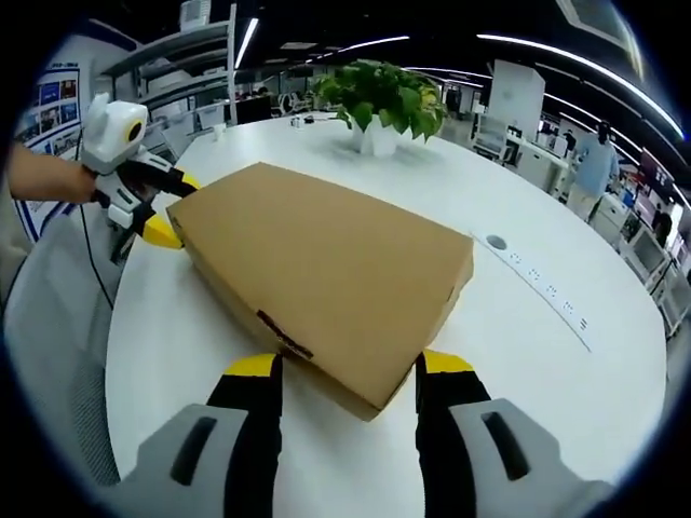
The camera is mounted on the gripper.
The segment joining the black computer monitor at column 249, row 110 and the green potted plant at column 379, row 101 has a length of 93.5 inches.
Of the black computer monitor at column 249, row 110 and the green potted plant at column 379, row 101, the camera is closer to the green potted plant.
